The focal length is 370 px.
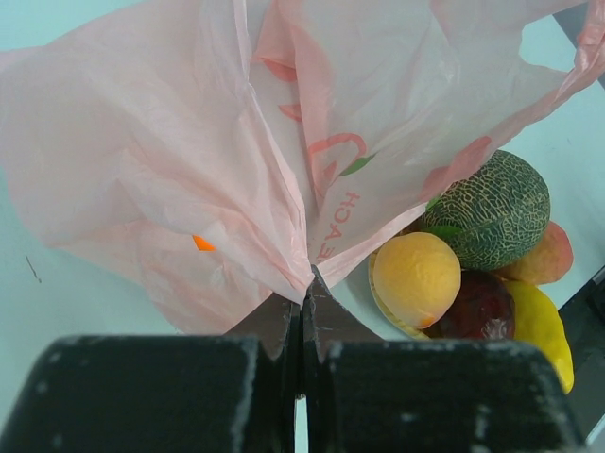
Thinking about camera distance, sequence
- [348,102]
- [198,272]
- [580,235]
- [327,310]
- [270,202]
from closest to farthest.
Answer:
[327,310]
[270,202]
[198,272]
[348,102]
[580,235]

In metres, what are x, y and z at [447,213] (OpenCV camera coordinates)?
(0.127, -0.014, 0.330)

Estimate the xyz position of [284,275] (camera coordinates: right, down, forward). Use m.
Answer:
(-0.007, 0.014, 0.115)

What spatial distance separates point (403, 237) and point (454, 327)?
0.096 metres

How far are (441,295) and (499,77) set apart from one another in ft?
0.578

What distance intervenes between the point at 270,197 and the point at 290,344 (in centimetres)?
6.5

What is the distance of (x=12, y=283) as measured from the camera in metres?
0.283

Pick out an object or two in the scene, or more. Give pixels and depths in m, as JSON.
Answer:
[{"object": "fruits", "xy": [443, 283], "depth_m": 0.298}]

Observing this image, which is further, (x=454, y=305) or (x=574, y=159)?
(x=574, y=159)

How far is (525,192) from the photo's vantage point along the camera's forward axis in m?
0.309

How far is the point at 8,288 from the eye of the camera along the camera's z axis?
0.282m

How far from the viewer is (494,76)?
285 millimetres

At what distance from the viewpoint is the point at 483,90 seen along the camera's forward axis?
0.294m

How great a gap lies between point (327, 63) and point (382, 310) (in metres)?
0.264

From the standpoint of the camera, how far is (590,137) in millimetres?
575

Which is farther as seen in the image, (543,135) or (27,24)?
(543,135)

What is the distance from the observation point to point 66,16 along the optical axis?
1.170 feet

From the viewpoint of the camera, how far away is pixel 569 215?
0.506 meters
